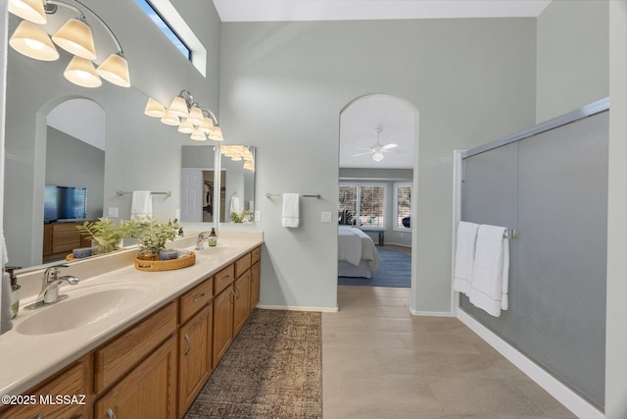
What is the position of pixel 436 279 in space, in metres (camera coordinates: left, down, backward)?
(-1.31, 0.74, -2.78)

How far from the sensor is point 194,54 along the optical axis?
8.61 feet

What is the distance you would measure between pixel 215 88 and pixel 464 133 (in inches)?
107

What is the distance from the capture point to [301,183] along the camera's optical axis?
2.85 meters

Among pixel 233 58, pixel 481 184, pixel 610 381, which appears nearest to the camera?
pixel 610 381

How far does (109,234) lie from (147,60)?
4.19 ft

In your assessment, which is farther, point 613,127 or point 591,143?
point 591,143

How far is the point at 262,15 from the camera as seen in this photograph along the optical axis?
9.19ft

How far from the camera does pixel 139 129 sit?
5.87 ft

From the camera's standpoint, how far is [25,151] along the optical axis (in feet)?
3.54

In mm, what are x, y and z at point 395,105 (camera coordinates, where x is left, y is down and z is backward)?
(-1227, -1557, -3896)

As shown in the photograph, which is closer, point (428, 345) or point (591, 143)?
point (591, 143)

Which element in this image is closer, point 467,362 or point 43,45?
point 43,45

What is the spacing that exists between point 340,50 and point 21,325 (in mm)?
3165

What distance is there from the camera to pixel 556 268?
1646 mm

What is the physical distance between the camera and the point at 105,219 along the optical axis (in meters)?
1.50

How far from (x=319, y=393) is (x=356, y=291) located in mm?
1972

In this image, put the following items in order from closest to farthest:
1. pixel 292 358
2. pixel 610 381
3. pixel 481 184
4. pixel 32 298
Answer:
pixel 610 381
pixel 32 298
pixel 292 358
pixel 481 184

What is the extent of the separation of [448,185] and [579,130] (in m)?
1.29

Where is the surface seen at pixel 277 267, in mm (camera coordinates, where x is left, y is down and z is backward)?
(393, 635, -2854)

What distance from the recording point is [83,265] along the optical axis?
134 cm

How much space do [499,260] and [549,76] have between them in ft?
6.70

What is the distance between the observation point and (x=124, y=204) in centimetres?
163
